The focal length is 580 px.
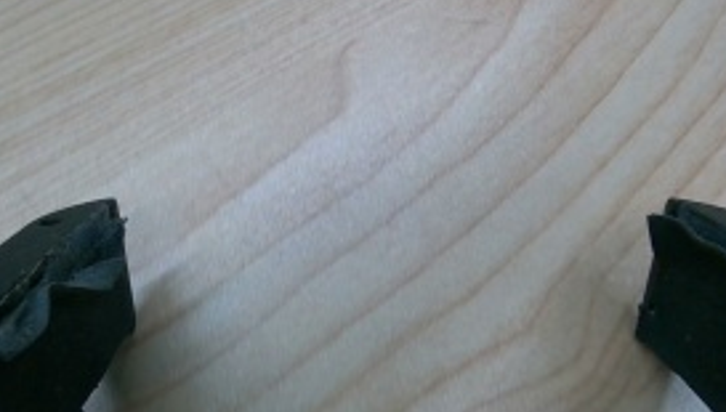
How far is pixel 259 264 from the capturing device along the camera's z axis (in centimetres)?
10.1

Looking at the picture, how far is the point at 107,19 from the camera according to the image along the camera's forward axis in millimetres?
126

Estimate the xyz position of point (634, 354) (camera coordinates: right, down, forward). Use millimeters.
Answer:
(45, 25, 96)

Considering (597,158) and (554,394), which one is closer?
(554,394)

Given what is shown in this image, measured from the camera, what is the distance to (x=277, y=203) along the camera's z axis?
106 millimetres

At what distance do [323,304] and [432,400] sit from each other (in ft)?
0.078

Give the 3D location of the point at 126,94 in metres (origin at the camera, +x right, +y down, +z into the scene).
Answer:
(-0.048, -0.023, 0.117)

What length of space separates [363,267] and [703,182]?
0.067m

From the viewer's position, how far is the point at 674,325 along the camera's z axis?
0.260 ft

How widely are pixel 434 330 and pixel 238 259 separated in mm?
36

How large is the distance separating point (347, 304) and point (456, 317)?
0.019 metres

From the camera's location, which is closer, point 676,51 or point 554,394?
point 554,394

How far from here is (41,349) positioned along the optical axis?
0.064 meters

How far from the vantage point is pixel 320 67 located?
0.122 meters

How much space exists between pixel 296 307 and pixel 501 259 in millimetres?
37

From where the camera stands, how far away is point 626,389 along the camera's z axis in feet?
0.304

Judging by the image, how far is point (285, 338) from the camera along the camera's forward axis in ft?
0.310

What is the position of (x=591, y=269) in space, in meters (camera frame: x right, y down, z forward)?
(0.040, 0.011, 0.102)

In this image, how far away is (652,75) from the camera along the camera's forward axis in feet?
0.405

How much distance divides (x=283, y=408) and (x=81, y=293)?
36 mm

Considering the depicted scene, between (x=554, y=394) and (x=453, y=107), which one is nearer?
(x=554, y=394)
